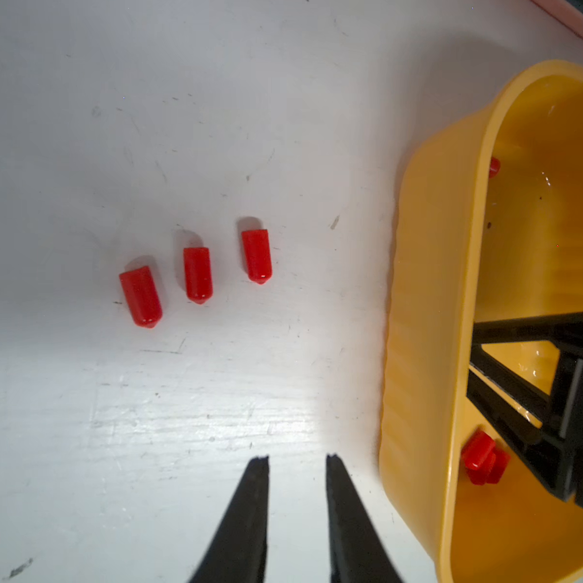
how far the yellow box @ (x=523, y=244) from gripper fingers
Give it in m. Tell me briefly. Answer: The distance from the fingertips to the yellow box @ (x=523, y=244) is 0.218 m.
